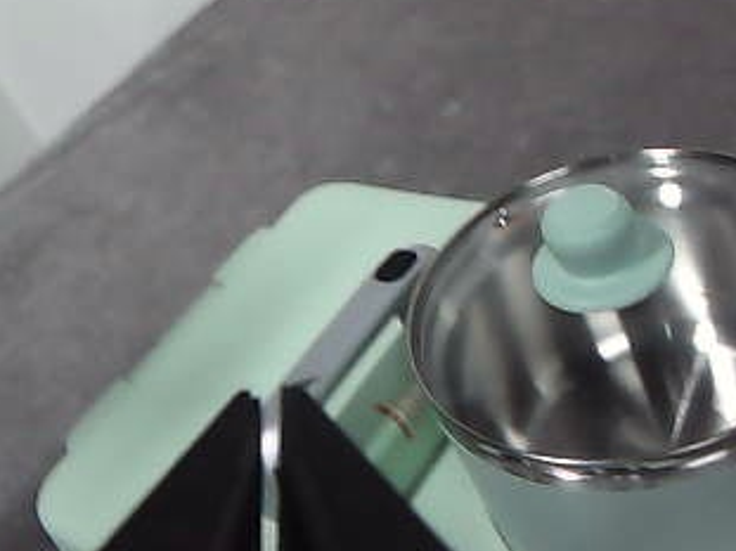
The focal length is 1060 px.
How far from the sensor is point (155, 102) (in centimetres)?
98.5

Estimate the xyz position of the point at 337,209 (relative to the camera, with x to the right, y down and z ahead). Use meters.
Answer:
(-0.017, -0.037, 0.597)

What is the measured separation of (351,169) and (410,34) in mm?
178

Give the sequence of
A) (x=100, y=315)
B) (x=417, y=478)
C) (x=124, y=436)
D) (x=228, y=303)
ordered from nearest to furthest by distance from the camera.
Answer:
(x=417, y=478) < (x=124, y=436) < (x=228, y=303) < (x=100, y=315)

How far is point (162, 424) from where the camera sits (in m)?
0.52

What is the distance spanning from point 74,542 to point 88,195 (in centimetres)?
45.7

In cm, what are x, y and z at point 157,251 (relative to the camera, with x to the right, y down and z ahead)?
(-15.9, -1.7, 79.9)

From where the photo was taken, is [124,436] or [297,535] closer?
[297,535]

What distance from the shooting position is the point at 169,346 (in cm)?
56.6

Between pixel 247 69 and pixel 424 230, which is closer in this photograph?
pixel 424 230

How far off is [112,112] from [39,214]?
0.484 feet

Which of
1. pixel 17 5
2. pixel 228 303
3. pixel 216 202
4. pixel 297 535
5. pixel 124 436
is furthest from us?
pixel 17 5

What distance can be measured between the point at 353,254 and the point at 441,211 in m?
0.05

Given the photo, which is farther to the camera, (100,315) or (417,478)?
(100,315)

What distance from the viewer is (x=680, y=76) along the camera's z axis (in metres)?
0.72

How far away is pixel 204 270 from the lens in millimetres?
757

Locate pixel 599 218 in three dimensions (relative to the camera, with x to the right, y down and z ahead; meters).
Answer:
(0.078, -0.020, 0.370)

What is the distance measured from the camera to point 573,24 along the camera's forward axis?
2.660 ft

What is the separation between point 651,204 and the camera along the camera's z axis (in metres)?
0.42

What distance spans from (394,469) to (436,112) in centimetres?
37.8

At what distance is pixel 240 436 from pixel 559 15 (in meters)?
0.77

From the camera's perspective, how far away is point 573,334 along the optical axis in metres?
0.40

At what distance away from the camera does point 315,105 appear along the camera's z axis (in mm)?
868
